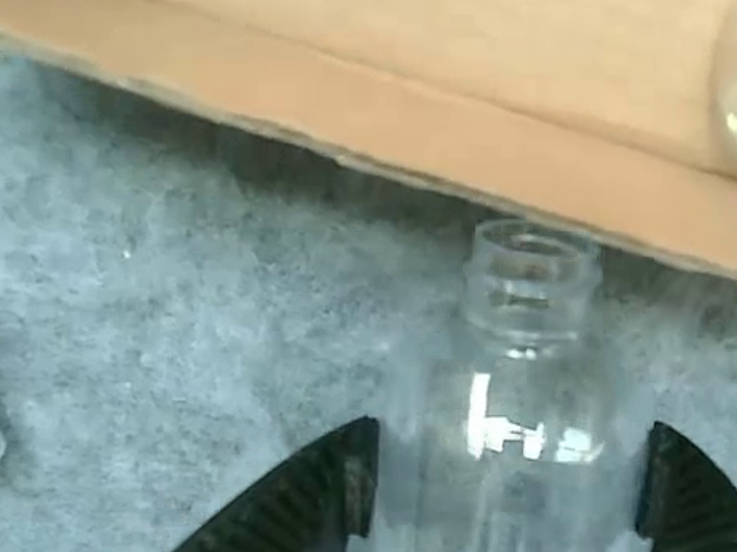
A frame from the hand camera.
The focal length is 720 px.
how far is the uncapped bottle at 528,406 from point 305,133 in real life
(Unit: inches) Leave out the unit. 2.4
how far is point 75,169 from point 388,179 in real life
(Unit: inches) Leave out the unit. 1.9
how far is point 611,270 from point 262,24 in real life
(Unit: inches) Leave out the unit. 2.5
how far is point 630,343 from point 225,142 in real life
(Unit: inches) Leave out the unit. 2.9
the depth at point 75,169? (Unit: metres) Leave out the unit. 0.118
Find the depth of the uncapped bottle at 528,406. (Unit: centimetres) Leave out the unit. 11.0
